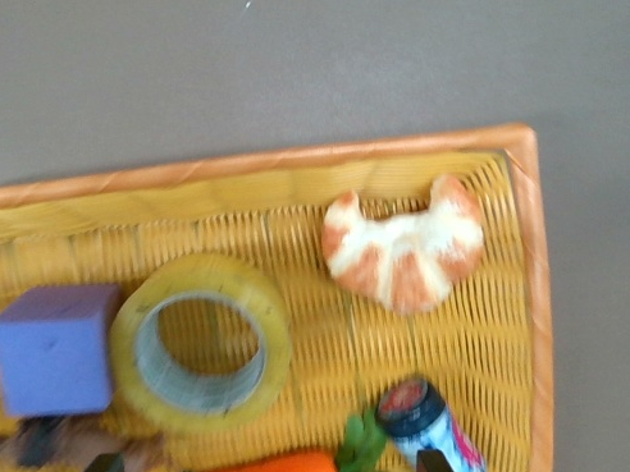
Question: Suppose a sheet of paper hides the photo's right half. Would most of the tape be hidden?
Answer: No.

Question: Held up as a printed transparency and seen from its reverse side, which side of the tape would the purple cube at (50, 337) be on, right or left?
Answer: Right.

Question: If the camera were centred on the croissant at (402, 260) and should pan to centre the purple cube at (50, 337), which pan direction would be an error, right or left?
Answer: Right.

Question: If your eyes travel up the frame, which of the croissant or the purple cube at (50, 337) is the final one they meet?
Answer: The croissant.

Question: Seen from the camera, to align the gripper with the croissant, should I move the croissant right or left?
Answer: Left.

